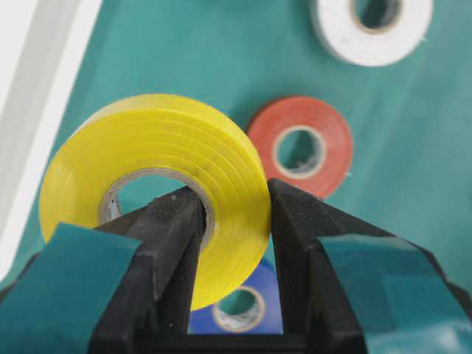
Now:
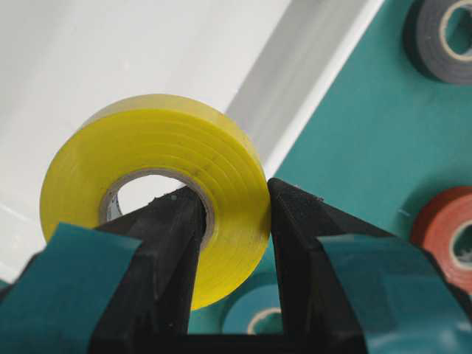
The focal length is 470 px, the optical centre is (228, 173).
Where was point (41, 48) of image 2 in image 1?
out of view
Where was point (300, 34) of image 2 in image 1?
out of view
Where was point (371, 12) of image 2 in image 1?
out of view
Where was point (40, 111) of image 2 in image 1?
out of view
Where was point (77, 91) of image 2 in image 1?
out of view
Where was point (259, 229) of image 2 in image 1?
moved
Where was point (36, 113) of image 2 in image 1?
out of view
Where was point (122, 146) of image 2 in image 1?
moved
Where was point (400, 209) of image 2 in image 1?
hidden
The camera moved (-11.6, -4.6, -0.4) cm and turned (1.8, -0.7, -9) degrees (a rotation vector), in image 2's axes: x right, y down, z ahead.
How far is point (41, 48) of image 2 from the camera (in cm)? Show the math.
Match in image 1: out of view, so can't triangulate
Depth by eye ≈ 28.6 cm
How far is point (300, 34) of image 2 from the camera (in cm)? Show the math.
Match in image 1: out of view, so can't triangulate
Depth by eye ≈ 30.0 cm
